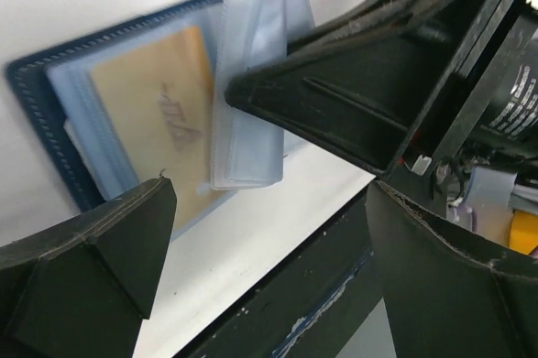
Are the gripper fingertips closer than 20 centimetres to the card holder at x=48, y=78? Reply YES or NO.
YES
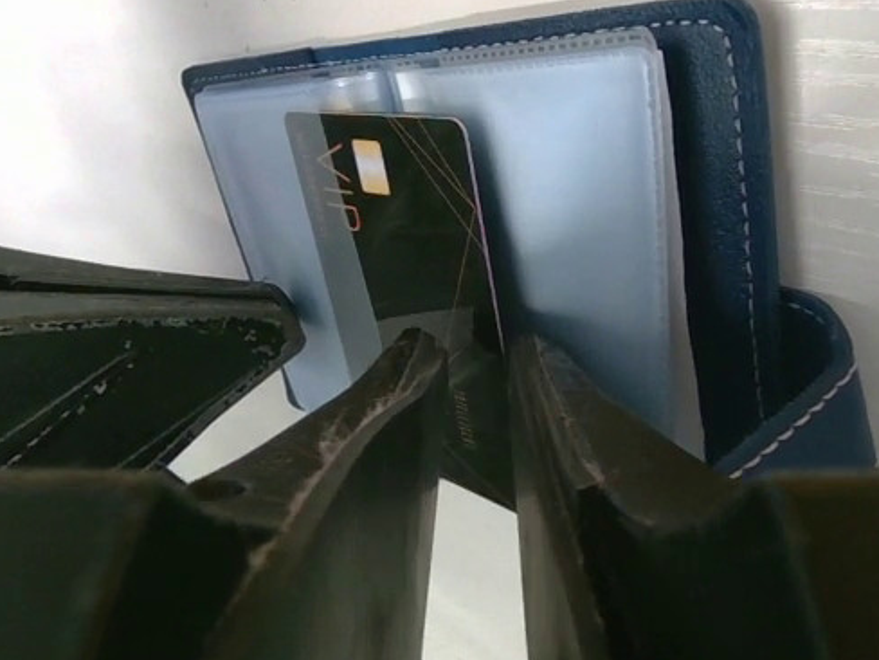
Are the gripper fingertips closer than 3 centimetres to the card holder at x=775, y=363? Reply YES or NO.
NO
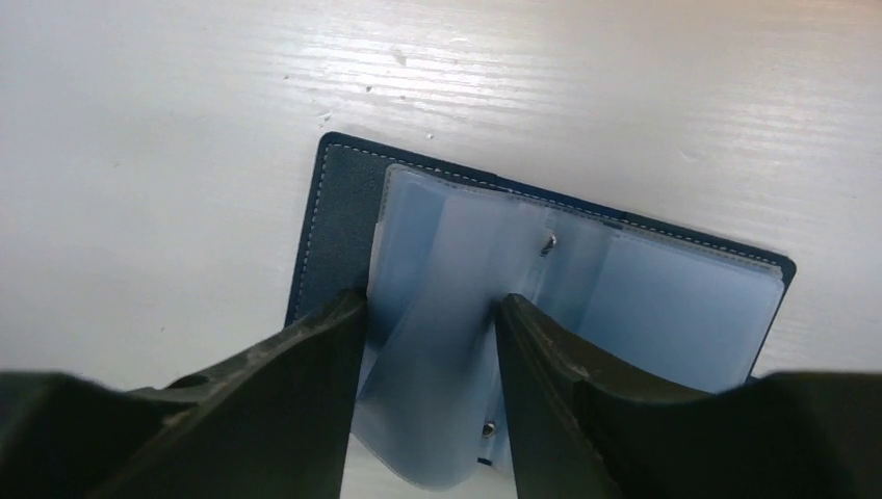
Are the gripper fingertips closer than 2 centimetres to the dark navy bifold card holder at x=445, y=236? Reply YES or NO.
NO
